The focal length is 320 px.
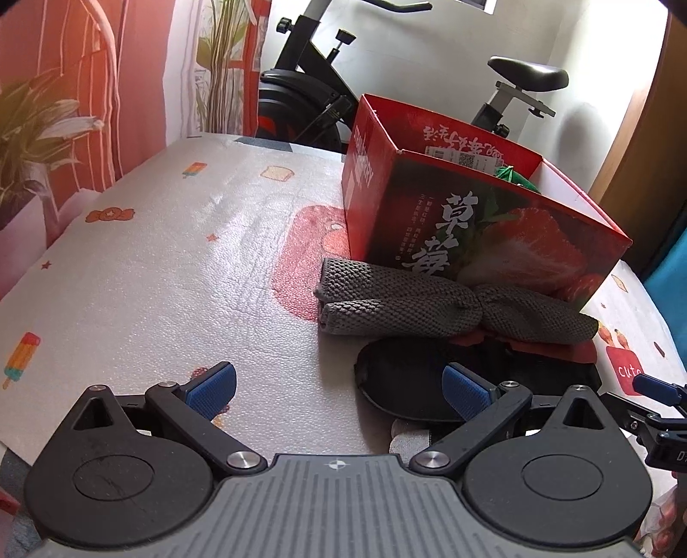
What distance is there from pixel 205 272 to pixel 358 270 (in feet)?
0.433

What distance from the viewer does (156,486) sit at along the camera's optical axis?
46 millimetres

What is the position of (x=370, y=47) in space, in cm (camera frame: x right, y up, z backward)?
(11.8, 85.7, -90.2)

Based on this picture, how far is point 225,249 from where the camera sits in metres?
0.289

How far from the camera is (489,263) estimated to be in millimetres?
269

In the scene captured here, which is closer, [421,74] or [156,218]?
[156,218]

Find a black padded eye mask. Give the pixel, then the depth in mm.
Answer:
(403, 381), 213 mm

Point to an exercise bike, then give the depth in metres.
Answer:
(322, 99), 0.798 metres

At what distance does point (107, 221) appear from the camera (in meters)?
0.281

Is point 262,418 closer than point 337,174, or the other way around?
point 262,418

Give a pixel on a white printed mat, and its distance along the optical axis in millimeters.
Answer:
(171,257), 266 millimeters

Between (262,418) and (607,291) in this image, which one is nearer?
(262,418)

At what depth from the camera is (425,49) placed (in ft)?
2.866

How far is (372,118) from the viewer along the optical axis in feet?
0.916

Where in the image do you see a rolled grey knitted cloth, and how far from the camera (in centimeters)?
(451, 307), 25.9 centimeters

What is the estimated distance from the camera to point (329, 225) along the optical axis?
35.3 centimetres

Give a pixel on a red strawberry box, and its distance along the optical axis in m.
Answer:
(493,227), 0.241 m

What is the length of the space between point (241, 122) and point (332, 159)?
31.2 cm

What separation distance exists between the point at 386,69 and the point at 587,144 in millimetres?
726

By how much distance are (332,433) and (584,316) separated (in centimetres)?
28.8

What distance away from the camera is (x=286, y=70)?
762 millimetres

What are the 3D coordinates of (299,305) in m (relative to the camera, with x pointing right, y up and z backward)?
(-0.031, -0.013, -0.262)
